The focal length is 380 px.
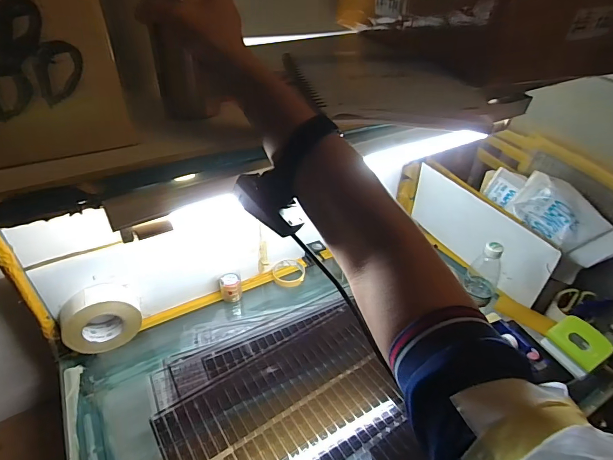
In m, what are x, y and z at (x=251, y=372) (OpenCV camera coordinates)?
(-0.115, 0.295, 0.778)

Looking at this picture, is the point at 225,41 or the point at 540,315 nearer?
the point at 225,41

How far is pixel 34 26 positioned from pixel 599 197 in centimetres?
103.3

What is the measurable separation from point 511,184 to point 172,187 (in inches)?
34.90

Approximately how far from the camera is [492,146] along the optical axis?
109.9 centimetres

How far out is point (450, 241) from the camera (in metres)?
1.111

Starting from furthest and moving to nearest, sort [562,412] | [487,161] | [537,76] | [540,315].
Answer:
[487,161] → [540,315] → [537,76] → [562,412]

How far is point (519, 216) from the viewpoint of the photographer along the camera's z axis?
89.9 centimetres

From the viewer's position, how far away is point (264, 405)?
2.378 feet

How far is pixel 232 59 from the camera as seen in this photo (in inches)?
13.38

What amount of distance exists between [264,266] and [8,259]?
541 mm

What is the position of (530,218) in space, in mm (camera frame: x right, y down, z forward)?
(516, -26, 890)

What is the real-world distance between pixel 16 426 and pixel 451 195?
1.268m

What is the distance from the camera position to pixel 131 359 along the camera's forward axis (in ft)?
3.267

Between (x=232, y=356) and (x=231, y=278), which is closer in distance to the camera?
(x=232, y=356)

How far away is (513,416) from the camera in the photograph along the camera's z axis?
0.659 ft

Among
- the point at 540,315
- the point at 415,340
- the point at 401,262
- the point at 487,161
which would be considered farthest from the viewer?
the point at 487,161

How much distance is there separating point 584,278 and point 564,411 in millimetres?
872

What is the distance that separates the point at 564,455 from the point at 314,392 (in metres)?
0.620

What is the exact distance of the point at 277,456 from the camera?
0.661 meters

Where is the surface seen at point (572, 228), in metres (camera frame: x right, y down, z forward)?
(0.577, -0.004, 0.839)

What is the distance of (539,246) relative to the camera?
0.842 meters
